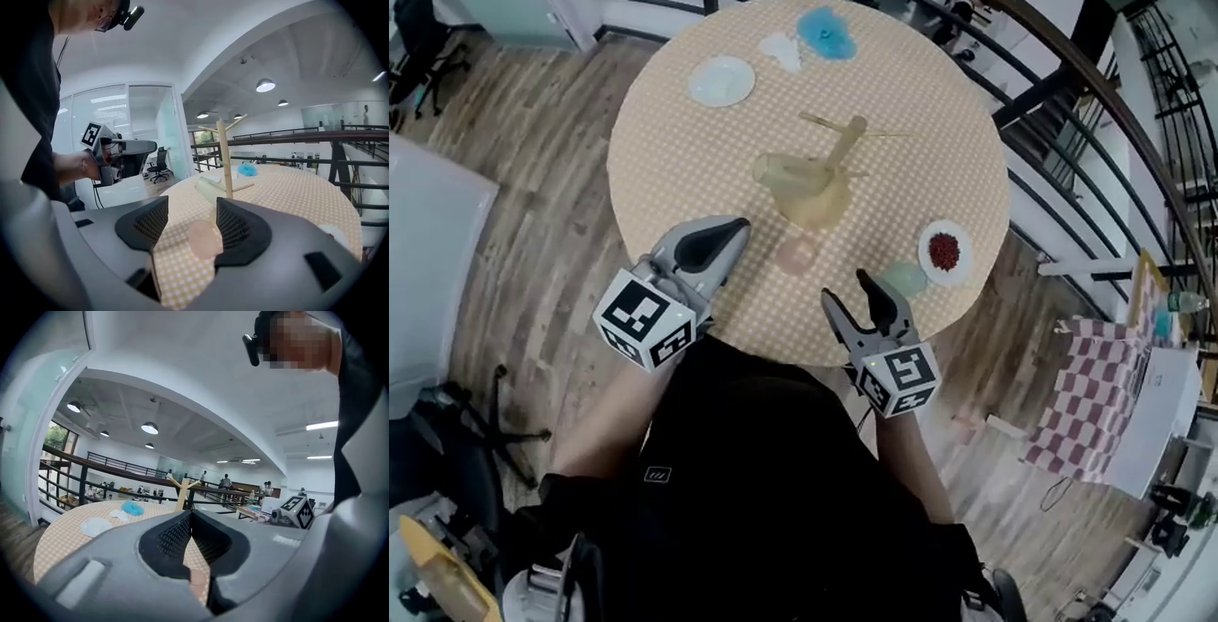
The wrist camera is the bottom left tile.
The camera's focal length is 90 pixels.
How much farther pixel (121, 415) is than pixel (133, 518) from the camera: 11.4 ft.
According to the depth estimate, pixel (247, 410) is 6.5 ft from the camera.
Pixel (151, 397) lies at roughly 7.0 ft from the camera.
